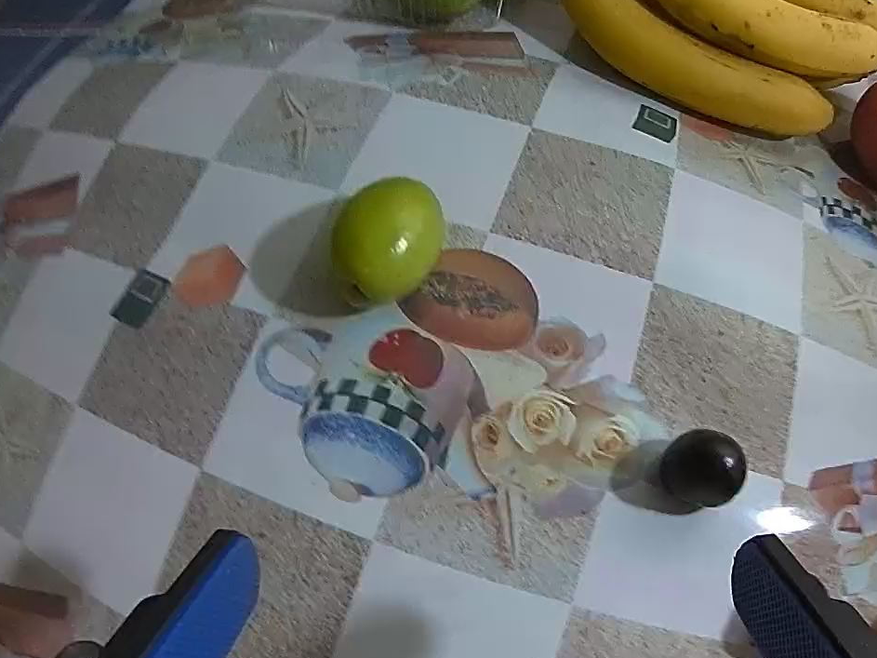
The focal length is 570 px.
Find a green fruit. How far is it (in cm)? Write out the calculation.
Pixel: (390, 225)
Opposite edges: (364, 187), (411, 292)
Size in pixels = sqrt((411 - 364)**2 + (292 - 187)**2) = 115 px
True size ~ 3.9 cm
Depth = focal length * true size / size in pixels = 570 * 3.9 / 115 = 19.3 cm
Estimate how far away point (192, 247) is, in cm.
21.3
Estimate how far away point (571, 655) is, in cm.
16.4
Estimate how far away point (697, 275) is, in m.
0.22
